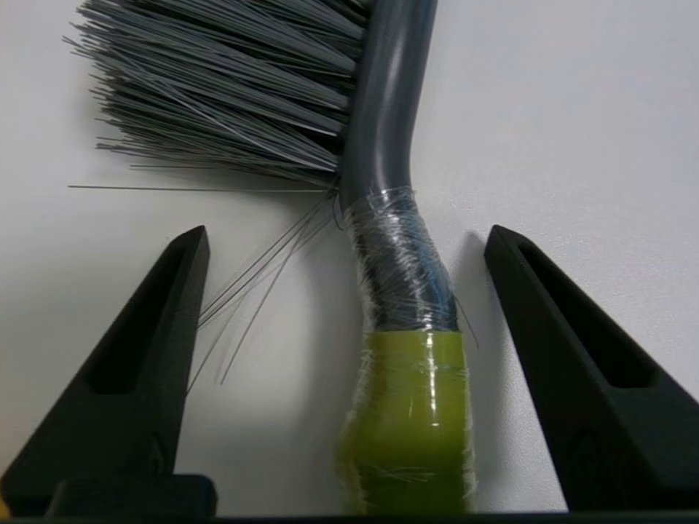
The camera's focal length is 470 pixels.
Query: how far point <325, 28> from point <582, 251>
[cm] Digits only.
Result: 8.3
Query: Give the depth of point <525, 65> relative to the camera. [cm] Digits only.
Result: 13.2
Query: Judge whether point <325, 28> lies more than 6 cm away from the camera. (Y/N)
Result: Y
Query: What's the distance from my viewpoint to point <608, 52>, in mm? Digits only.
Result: 133
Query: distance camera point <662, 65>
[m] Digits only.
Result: 0.133
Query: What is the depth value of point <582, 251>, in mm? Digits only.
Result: 122
